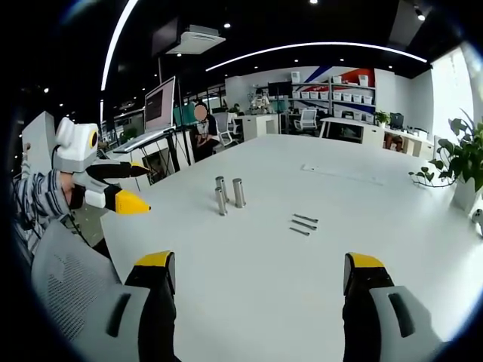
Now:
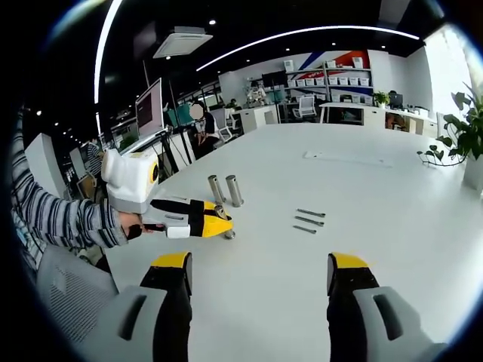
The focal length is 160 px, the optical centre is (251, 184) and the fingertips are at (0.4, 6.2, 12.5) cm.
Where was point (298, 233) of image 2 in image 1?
[293, 236]
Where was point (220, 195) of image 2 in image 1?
[225, 196]
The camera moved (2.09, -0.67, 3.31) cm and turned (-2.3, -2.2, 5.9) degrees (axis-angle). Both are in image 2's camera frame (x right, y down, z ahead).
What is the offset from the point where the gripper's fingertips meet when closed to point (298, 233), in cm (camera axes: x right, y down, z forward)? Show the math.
In image 1: (293, 236)
Lens distortion: small
Corrected for the turn = (293, 236) rotated by (2.3, 2.2, -5.9) degrees = (304, 225)
Parallax in y = 225 - 233 = -8 px, too small to triangulate
Depth ≈ 23.3 cm
Right of the camera ≈ 7.3 cm
Down from the camera ≈ 7.6 cm
Offset = (right, down, depth) - fingertips = (7.3, 7.6, 23.3) - (0.4, 6.2, 12.5) = (6.9, 1.4, 10.8) cm
Between the fingers? no
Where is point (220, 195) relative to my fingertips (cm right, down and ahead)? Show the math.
In image 1: (225, 196)
Lens distortion: small
Corrected for the turn = (225, 196) rotated by (2.3, 2.2, -5.9) degrees = (232, 192)
Parallax in x = 232 - 220 = 12 px
Pixels from centre = 232 - 251 = -19 px
Depth = (focal length * move right - pixels from centre * move ahead) / parallax = (160 * 2.09 - (-19) * 3.31) / 12 = (334.4 - (-62.89)) / 12 = 397.29 / 12 = 33.1 cm
Right of the camera = (x - centre x) * depth / focal length = (220 - 251) * 33.1 / 160 = -6.4 cm
Down from the camera = (y - centre y) * depth / focal length = (195 - 184) * 33.1 / 160 = 2.3 cm
Offset = (right, down, depth) - fingertips = (-6.4, 2.3, 33.1) - (0.4, 6.2, 12.5) = (-6.8, -3.9, 20.6) cm
Between the fingers? no
